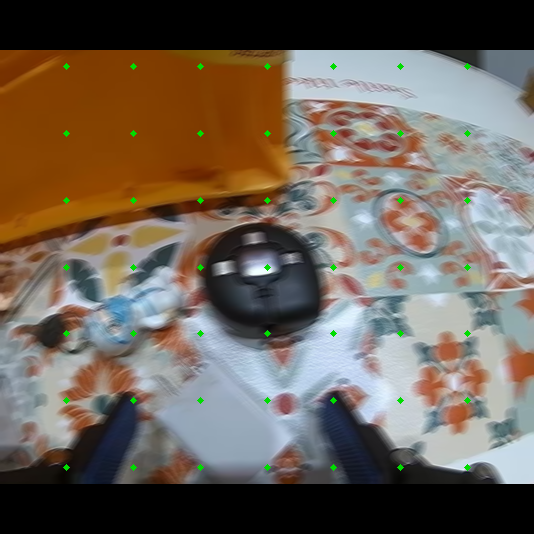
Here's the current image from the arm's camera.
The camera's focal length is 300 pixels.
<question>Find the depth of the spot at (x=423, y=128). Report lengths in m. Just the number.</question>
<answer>0.239</answer>
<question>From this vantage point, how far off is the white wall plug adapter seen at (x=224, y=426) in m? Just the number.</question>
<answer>0.101</answer>
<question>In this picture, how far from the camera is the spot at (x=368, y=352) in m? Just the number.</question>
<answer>0.137</answer>
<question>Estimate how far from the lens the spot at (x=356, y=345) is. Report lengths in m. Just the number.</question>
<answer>0.139</answer>
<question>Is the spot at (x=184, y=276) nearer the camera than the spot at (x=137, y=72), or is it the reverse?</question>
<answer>spot at (x=137, y=72)</answer>
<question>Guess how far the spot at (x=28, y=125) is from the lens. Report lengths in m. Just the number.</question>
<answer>0.105</answer>
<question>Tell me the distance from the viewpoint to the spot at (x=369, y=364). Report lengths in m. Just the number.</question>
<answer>0.134</answer>
